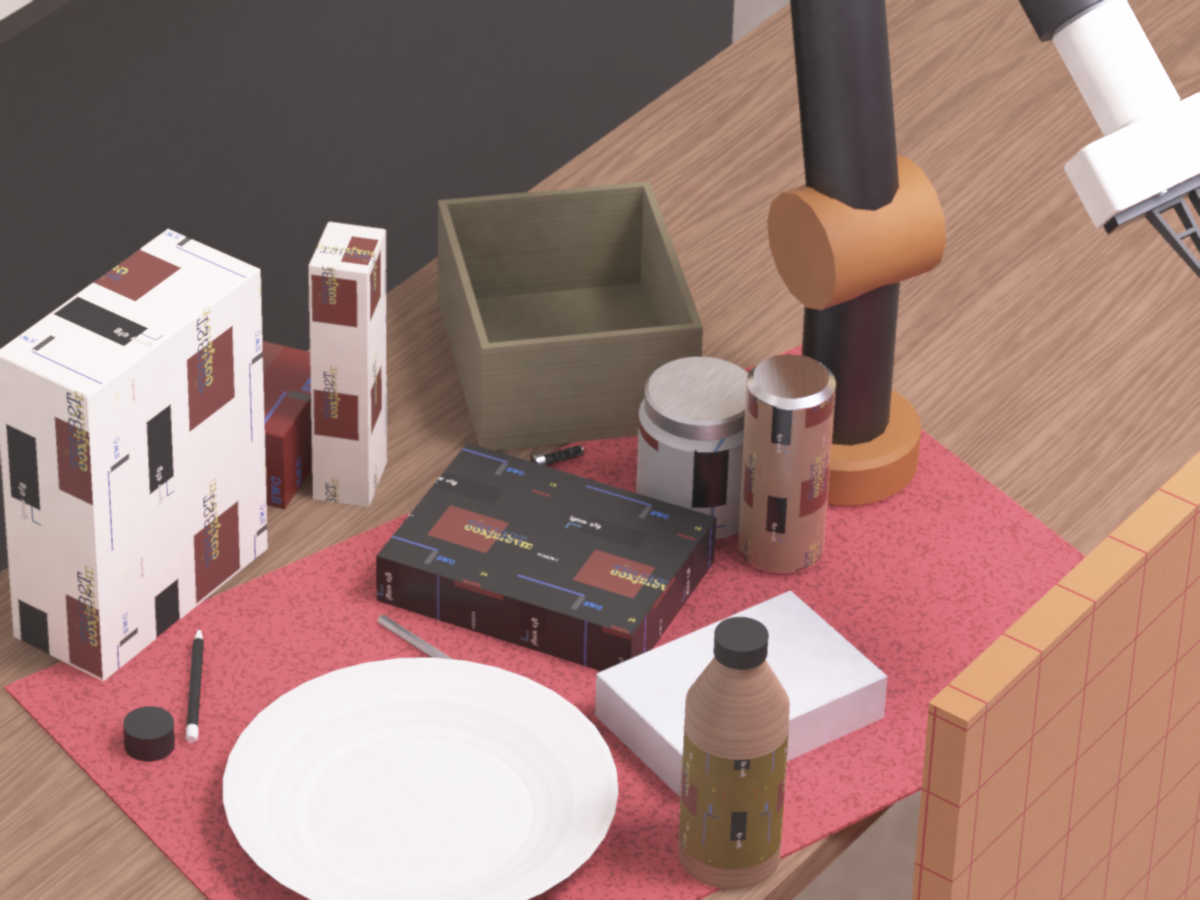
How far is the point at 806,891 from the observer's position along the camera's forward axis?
139.60 inches

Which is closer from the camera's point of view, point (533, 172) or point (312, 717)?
point (312, 717)

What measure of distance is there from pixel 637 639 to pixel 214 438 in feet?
0.91

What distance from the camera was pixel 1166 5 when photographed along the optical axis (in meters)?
3.33

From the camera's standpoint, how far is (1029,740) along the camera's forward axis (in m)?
2.03

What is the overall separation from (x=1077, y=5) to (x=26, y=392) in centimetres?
63.6

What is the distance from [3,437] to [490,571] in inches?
11.99

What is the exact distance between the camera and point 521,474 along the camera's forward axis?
2.80 metres

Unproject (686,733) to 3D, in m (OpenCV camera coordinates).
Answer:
(0.048, 0.156, 2.524)

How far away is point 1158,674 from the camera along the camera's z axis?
2131mm

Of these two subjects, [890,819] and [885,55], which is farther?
[890,819]

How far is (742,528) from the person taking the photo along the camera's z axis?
109.67 inches

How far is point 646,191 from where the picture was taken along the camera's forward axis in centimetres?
297.5

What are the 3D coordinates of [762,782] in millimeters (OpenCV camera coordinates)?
(90, 183, 2523)

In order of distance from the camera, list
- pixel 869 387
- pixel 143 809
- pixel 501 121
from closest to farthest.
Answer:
pixel 143 809
pixel 869 387
pixel 501 121

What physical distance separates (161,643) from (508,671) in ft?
0.68

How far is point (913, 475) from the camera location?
9.396 ft
